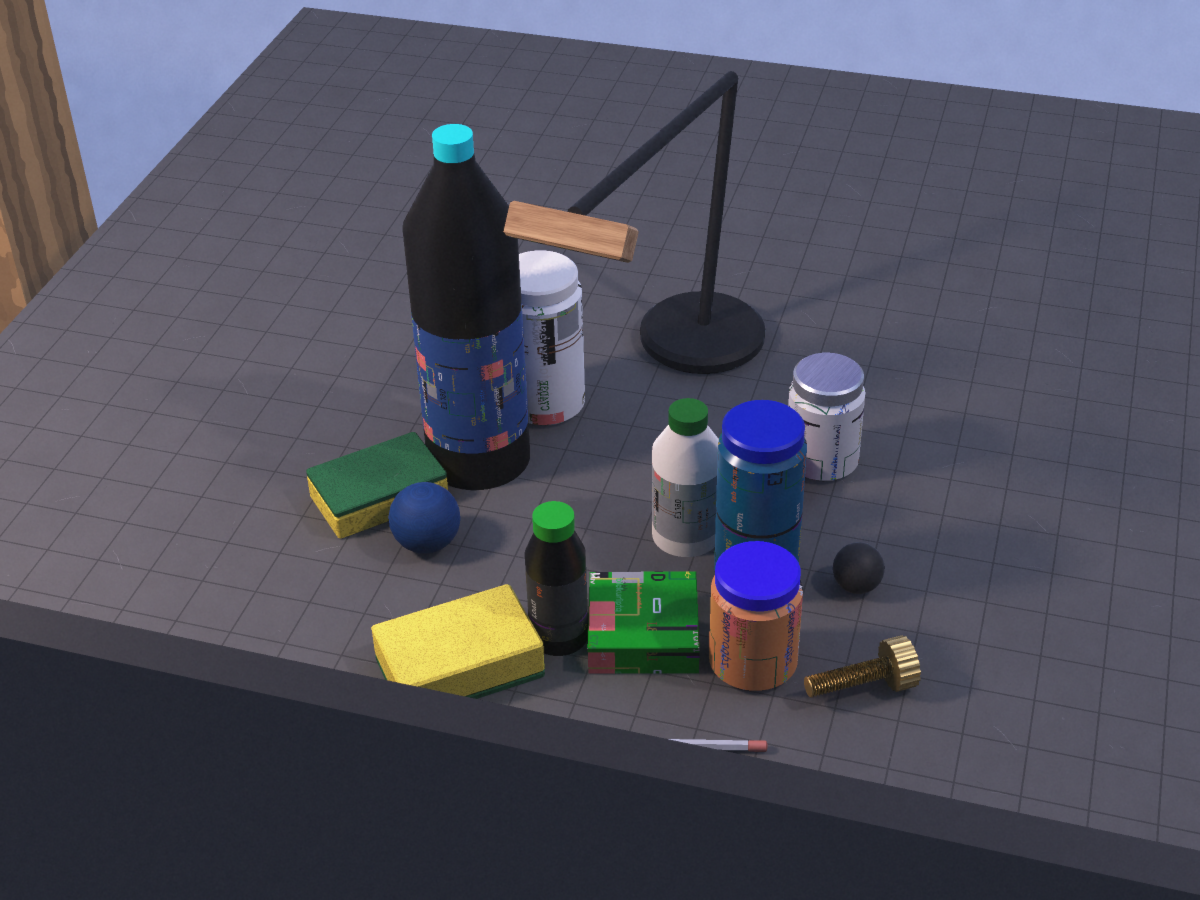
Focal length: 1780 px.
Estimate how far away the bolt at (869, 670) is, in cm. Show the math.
Physical size ≈ 8.3 cm
Edges: (805, 686), (917, 659)
Apparent size = √((917 - 805)² + (686 - 659)²) = 115 px
Depth = focal length · physical size / apparent size = 1780 · 8.3 / 115 = 128.5 cm
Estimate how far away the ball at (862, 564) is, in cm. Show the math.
Physical size ≈ 3.8 cm
Edges: (841, 586), (876, 550)
Apparent size = √((876 - 841)² + (586 - 550)²) = 50 px
Depth = focal length · physical size / apparent size = 1780 · 3.8 / 50 = 135.3 cm
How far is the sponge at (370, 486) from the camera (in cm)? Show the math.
Physical size ≈ 10.4 cm
Edges: (317, 506), (437, 461)
Apparent size = √((437 - 317)² + (506 - 461)²) = 128 px
Depth = focal length · physical size / apparent size = 1780 · 10.4 / 128 = 144.6 cm
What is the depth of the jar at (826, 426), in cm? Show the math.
Physical size ≈ 10.5 cm
Edges: (826, 353), (826, 480)
Apparent size = 480 - 353 = 127 px
Depth = focal length · physical size / apparent size = 1780 · 10.5 / 127 = 147.2 cm
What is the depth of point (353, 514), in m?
1.429
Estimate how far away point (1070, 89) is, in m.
3.488
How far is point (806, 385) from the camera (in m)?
1.428
